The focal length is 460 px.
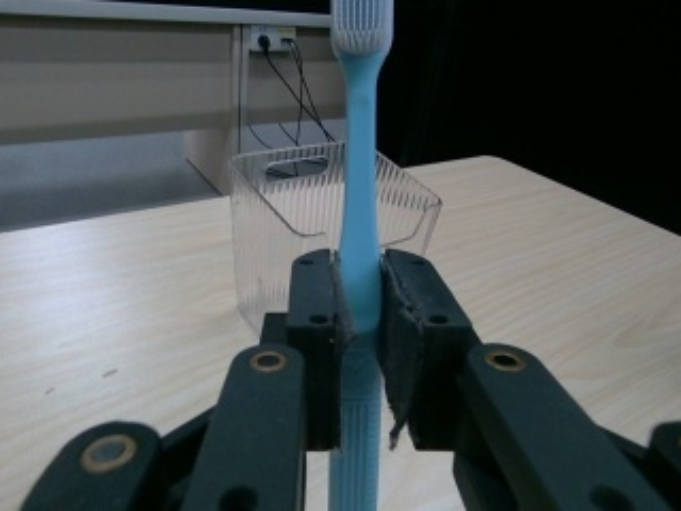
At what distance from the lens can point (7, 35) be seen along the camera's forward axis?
45.34 inches

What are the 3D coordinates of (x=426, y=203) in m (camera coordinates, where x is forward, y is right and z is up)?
(0.302, 0.055, 0.034)

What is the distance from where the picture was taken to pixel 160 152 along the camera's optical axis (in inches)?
84.40

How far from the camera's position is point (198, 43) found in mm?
1407

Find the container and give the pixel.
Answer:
[296,228]

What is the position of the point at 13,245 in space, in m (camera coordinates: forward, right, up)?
(0.368, -0.270, 0.008)

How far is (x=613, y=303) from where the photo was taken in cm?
42.0

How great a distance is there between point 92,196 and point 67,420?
1.72 m

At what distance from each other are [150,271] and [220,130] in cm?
144.7

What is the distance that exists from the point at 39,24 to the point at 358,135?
145.7 cm

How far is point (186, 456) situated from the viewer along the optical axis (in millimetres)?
66

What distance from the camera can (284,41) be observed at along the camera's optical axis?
1523 mm

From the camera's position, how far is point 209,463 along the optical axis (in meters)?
0.05

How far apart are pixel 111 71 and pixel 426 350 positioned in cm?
152.1

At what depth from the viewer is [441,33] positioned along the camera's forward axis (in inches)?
52.93

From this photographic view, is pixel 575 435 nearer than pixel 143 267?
Yes

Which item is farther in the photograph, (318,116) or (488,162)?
(318,116)

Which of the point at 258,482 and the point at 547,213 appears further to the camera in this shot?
the point at 547,213

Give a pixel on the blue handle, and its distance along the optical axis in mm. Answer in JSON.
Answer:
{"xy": [360, 265], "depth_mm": 103}
